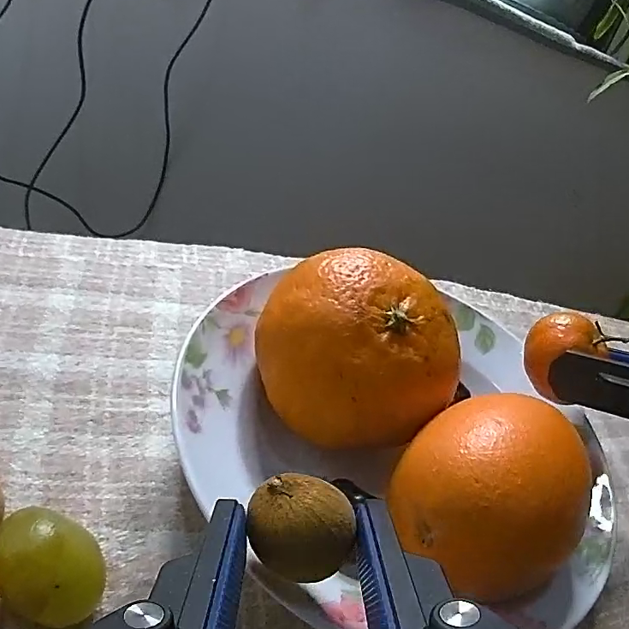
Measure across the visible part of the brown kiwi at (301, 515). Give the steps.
True size ≈ 2.6 cm
Endpoints: (301, 474), (301, 582)
Size in the image = 582 − 474 = 108 px
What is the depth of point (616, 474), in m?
0.253
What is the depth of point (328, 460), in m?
0.194
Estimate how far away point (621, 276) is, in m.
0.786
